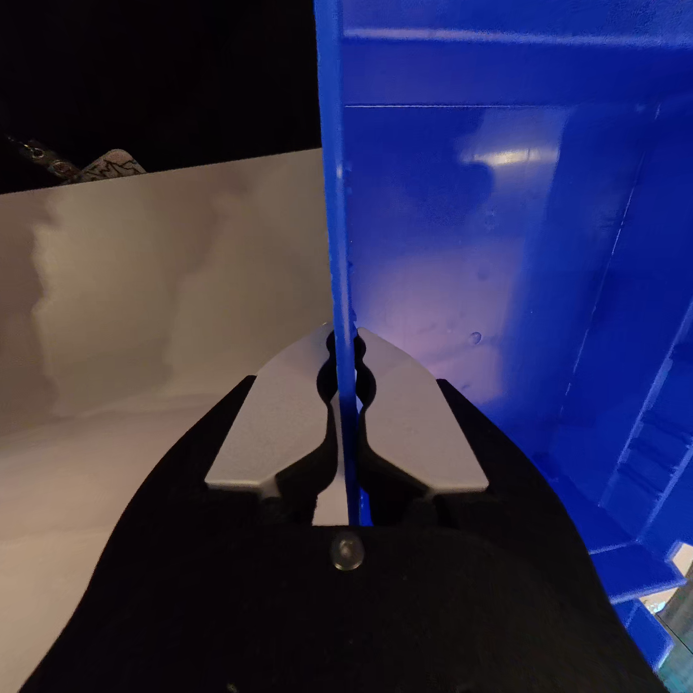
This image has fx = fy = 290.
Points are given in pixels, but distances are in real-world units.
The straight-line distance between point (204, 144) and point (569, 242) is 0.244 metres.
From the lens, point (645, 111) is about 0.157 metres away.
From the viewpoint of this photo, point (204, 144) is 0.192 metres away.
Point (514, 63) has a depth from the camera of 0.115 metres.
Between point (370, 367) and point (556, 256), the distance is 0.166 metres.
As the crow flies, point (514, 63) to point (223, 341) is 0.189 metres.
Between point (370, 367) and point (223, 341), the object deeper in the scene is point (223, 341).
